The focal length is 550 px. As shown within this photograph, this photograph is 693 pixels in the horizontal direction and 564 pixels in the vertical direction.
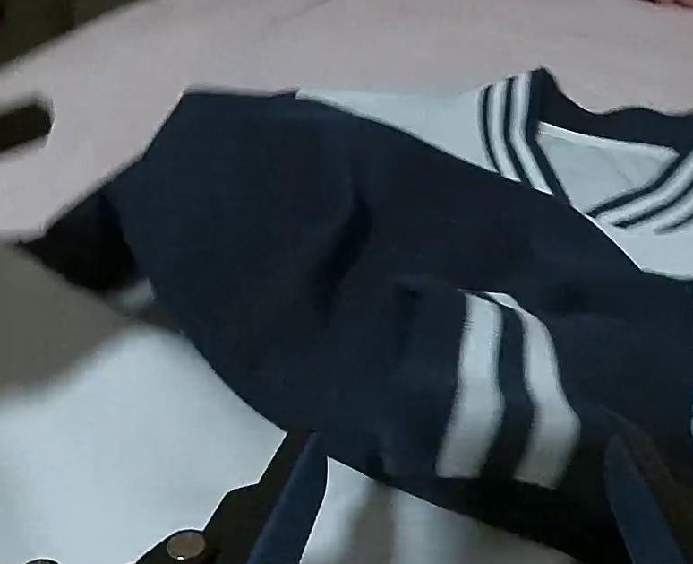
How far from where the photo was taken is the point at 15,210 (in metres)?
0.347

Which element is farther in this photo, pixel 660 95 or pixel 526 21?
pixel 526 21

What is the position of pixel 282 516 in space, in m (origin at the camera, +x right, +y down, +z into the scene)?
(-0.012, 0.039, 0.087)

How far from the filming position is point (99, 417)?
0.209 m

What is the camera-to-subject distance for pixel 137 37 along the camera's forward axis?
618 mm

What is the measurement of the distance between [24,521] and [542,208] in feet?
0.905

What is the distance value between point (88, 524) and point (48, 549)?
0.020 metres

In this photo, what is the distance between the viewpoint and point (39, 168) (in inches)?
15.47

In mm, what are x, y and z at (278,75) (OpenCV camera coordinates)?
(-64, -176, 453)

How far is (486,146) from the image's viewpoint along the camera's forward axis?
325mm

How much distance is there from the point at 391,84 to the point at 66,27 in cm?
137.7

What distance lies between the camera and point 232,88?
446 mm

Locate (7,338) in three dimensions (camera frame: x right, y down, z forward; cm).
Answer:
(-17.8, 2.7, 24.5)

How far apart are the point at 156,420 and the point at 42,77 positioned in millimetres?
569

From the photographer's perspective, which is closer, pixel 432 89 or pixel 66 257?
pixel 66 257

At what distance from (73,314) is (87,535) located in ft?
0.372

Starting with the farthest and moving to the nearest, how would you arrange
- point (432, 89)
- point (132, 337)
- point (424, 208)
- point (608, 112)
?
1. point (432, 89)
2. point (608, 112)
3. point (424, 208)
4. point (132, 337)

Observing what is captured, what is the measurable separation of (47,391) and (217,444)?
0.091 meters

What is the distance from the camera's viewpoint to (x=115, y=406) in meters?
0.212

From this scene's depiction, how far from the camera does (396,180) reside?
11.11 inches

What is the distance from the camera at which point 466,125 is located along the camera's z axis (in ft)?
1.109

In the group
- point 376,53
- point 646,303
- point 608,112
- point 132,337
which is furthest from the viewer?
point 376,53

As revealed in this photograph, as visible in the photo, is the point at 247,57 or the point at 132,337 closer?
the point at 132,337
